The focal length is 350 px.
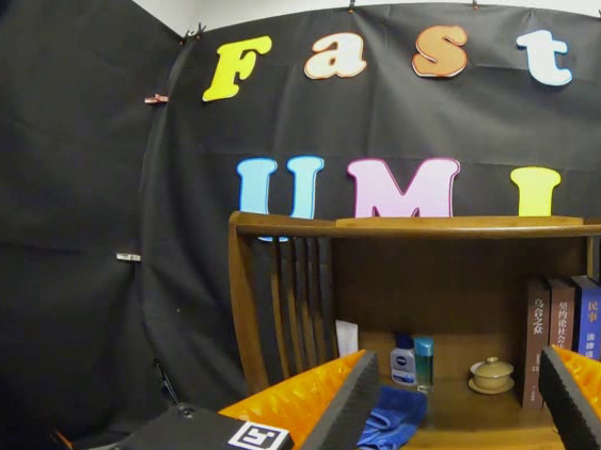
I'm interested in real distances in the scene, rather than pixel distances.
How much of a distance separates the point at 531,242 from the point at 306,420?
65.2 cm

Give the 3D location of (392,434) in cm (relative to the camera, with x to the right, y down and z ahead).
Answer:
(9.0, 34.8, 41.3)

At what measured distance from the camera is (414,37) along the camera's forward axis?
1114mm

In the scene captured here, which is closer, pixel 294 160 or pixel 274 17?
pixel 294 160

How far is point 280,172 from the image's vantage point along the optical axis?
1159mm

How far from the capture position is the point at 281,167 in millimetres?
1161

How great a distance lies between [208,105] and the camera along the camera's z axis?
4.300 ft

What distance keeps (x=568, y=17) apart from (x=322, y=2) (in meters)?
1.125

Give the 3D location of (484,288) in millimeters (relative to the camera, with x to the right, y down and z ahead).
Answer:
(350, 150, 607)

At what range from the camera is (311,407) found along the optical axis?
10.6 cm

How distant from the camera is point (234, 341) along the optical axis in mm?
1232

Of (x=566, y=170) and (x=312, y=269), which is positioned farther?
(x=566, y=170)

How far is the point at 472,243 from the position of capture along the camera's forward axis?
24.60 inches

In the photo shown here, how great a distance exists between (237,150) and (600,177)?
1248mm

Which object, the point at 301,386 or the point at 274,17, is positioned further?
the point at 274,17

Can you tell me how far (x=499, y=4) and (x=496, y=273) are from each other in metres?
1.361

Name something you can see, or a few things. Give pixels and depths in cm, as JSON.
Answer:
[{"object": "blue cloth", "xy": [392, 421], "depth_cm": 41.9}, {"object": "teal container", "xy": [424, 359], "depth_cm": 58.2}, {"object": "lidded ceramic cup", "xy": [493, 376], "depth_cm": 50.1}]

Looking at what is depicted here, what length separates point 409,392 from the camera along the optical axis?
503 mm
